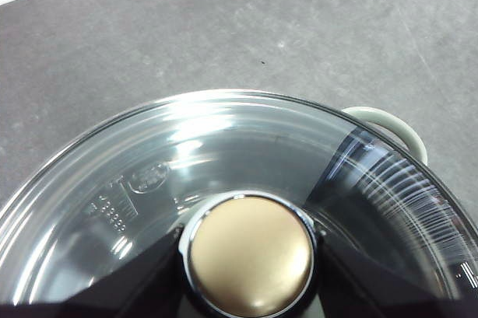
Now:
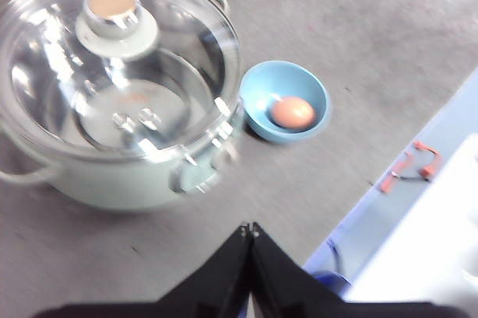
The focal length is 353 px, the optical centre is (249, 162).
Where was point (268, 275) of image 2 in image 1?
on the gripper
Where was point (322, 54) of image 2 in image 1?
out of view
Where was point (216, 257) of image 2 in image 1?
on the gripper
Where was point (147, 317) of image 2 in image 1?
on the gripper
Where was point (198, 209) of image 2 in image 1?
out of view
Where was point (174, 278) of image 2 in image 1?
out of view
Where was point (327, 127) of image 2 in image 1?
out of view
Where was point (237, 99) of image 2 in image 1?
out of view
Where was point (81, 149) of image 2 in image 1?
out of view
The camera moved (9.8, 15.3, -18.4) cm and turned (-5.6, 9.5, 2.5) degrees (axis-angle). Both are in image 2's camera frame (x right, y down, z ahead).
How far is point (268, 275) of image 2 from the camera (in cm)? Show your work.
Same point in image 1: it moves with the camera, so can't triangulate
Depth: about 9.0 cm
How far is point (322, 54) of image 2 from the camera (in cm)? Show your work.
Same point in image 1: out of view, so can't triangulate
Depth: about 58.0 cm
